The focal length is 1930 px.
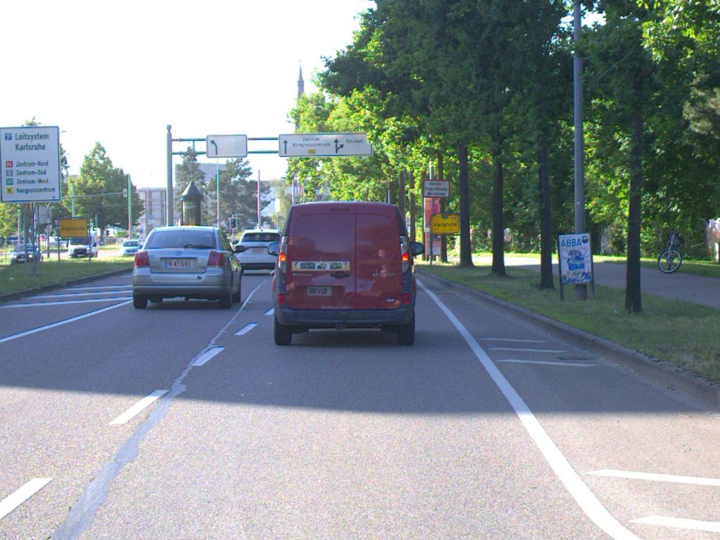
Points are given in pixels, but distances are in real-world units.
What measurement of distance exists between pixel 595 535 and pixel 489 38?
98.2ft

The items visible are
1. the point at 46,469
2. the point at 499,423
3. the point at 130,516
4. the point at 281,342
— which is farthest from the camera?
the point at 281,342

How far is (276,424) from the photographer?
1467 cm

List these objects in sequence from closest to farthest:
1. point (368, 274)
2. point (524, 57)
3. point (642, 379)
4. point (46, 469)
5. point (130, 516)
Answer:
point (130, 516)
point (46, 469)
point (642, 379)
point (368, 274)
point (524, 57)

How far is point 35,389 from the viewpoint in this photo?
17.7 m

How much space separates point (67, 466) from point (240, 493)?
1.60 meters

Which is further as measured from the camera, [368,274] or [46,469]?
[368,274]

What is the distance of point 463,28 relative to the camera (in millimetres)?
38800

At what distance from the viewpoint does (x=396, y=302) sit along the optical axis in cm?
2288

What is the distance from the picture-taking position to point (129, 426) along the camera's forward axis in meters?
14.4

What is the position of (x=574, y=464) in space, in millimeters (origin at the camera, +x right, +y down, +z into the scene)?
(1359, 1227, 12266)

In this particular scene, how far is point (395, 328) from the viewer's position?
75.5 feet

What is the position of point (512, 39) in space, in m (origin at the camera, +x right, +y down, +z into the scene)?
(3.03, -4.55, 38.32)

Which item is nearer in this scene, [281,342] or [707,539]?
[707,539]

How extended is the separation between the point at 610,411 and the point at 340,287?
747cm

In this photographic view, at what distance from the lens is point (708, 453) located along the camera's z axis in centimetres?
1294

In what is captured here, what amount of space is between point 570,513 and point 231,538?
1953mm

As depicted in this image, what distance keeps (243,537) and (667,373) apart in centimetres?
972

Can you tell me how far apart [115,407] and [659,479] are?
19.1ft

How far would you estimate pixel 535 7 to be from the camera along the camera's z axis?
36.2 m

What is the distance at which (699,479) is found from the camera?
38.1 feet

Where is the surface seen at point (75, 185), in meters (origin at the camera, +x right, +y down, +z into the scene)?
(-7.53, -2.24, 51.36)

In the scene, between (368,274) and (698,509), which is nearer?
(698,509)
